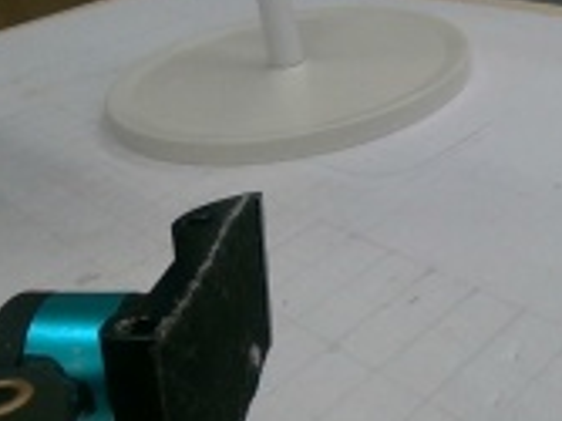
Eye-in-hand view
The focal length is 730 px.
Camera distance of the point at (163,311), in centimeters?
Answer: Estimated at 7.7 cm.
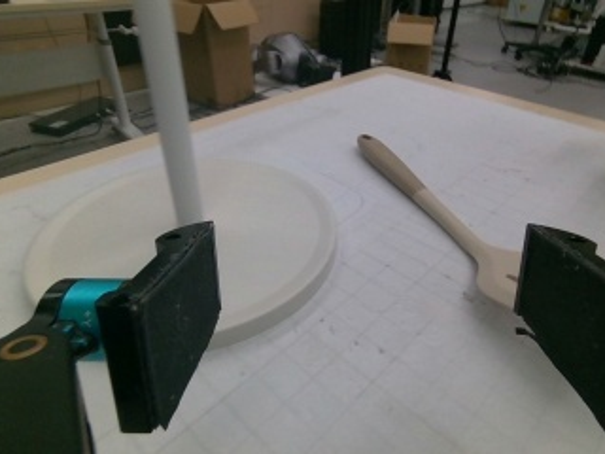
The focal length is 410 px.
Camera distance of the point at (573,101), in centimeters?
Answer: Estimated at 252.7 cm.
